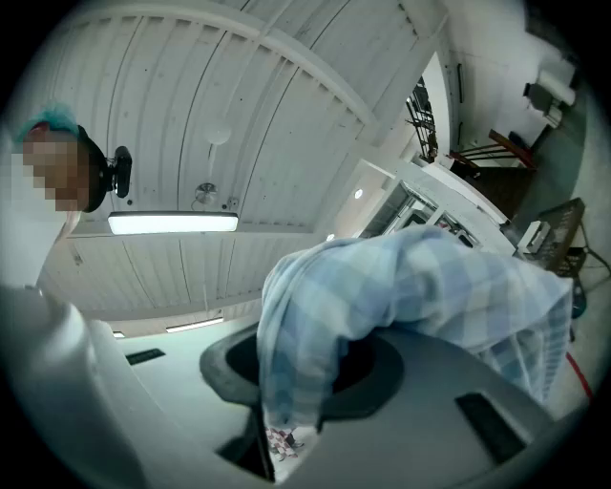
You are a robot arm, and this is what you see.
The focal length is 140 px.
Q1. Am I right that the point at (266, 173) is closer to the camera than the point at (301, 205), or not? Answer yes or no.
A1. Yes.

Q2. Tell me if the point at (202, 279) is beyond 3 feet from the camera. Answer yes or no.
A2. Yes.

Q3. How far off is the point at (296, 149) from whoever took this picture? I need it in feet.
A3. 5 feet.

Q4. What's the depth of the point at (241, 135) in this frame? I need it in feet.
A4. 4 feet.

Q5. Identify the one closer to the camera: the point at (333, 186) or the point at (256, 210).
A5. The point at (256, 210).

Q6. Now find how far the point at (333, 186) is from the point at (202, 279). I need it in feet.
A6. 9 feet.

